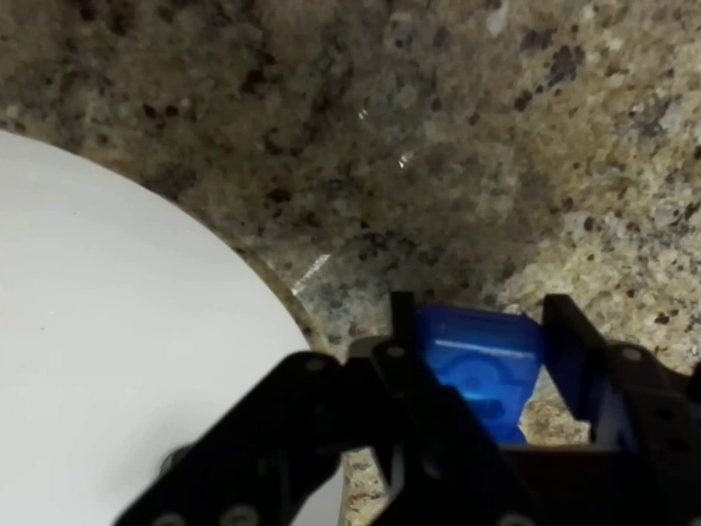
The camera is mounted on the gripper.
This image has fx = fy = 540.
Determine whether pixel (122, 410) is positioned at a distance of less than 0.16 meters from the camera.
no
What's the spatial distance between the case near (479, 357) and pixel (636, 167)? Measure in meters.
Estimated: 0.101 meters.
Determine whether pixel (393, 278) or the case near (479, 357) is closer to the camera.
The case near (479, 357) is closest.
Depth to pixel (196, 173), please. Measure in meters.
The depth is 0.177 meters.
